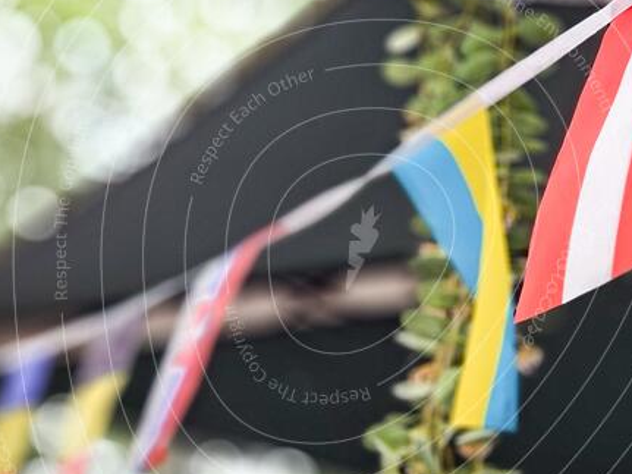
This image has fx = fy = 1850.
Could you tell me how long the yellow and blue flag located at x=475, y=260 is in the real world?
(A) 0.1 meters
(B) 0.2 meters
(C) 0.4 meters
(B) 0.2 meters

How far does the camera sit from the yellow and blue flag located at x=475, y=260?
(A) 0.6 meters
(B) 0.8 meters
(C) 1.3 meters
(C) 1.3 meters

